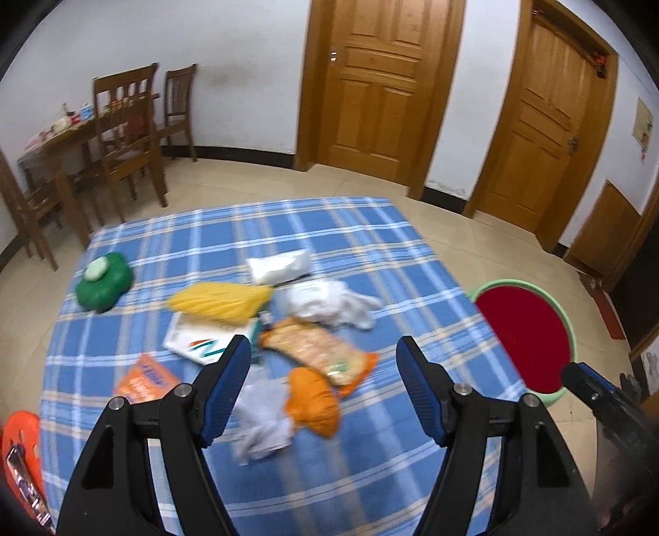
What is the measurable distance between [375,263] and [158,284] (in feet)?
0.92

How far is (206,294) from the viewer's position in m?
0.19

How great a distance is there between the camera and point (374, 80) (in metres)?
1.40

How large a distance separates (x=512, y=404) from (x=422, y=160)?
5.837 ft

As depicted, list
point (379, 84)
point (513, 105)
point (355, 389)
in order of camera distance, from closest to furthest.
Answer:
point (355, 389)
point (513, 105)
point (379, 84)

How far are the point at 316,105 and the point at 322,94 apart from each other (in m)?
0.12

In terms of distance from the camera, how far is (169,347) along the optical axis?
192 millimetres

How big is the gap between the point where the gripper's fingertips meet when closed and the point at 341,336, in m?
0.12

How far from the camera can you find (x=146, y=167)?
5.805 feet

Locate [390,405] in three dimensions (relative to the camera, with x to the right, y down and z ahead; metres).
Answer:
(0.057, 0.117, 0.197)

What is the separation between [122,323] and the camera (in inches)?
8.46

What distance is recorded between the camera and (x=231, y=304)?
7.00 inches

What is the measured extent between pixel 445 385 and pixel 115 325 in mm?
315

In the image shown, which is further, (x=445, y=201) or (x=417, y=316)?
(x=445, y=201)

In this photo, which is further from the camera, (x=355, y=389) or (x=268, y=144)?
(x=268, y=144)

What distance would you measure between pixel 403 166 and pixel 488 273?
40.86 inches

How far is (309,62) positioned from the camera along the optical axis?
124.5 cm

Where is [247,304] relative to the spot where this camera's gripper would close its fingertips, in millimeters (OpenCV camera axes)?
(-61, -11, 58)

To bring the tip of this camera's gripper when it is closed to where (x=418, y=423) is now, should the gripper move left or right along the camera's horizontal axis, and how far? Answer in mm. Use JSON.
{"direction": "right", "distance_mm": 82}

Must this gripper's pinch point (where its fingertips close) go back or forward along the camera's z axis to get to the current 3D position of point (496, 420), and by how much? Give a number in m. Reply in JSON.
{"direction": "back", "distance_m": 0.071}

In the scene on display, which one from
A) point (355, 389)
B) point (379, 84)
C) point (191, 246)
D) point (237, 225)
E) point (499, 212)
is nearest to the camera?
point (355, 389)

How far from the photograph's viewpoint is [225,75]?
1391mm

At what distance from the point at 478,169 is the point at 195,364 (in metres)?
1.88

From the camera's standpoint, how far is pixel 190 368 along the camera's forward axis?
0.20m

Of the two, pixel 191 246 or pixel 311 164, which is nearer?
pixel 191 246

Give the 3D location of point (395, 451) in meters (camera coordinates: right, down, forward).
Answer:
(0.057, 0.148, 0.166)

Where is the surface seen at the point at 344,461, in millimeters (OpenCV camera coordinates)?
(14, 149, 159)
